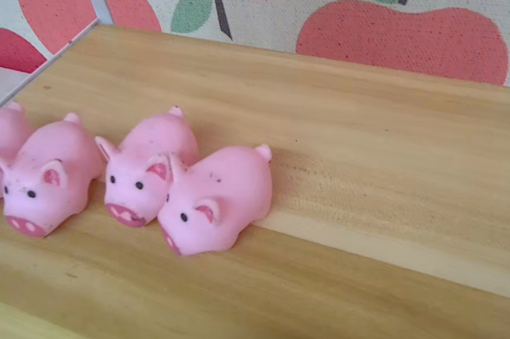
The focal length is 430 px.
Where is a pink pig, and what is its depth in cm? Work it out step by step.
Position in the image: (137, 169)
Edges: (106, 186), (198, 150)
Size in the image = sqrt((198 - 106)^2 + (186 - 150)^2) = 99 px
Actual size: about 3.8 cm
Depth = focal length * actual size / size in the image = 430 * 3.8 / 99 = 16.5 cm
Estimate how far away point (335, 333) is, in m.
0.143
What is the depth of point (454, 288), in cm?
15.1
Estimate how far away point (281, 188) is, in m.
0.184
